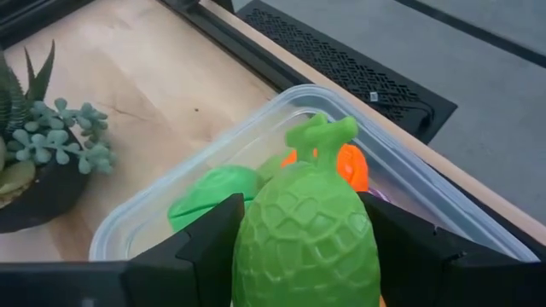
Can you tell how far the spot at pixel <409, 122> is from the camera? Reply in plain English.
The camera sees the spot at pixel <409, 122> at a depth of 54.4 centimetres.
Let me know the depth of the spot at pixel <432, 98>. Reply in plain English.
The spot at pixel <432, 98> appears at a camera distance of 56.6 centimetres.
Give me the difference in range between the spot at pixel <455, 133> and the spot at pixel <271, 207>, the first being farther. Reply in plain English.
The front-to-back separation from the spot at pixel <271, 207> back to the spot at pixel <455, 133> is 108.7 centimetres.
